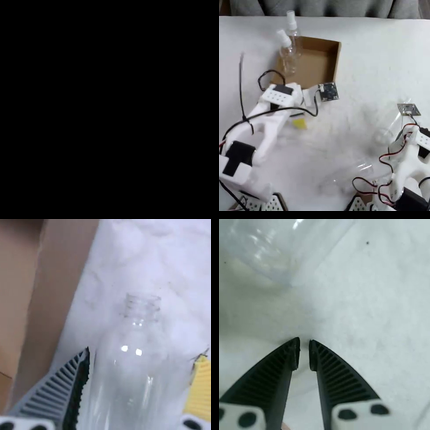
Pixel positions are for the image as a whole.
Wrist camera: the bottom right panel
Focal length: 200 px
what depth is the surface at (363, 299) at
Give it in m. Number only. 0.130
what depth is the surface at (277, 317) at
Give it in m. Number only. 0.133
what depth is the white worktop at (382, 307) at
Give it in m. Number only. 0.132
what depth is the surface at (351, 290) at
Give it in m. Number only. 0.127
what depth is the surface at (321, 344) at
Give it in m. Number only. 0.124
what depth is the surface at (412, 266) at
Give it in m. Number only. 0.121
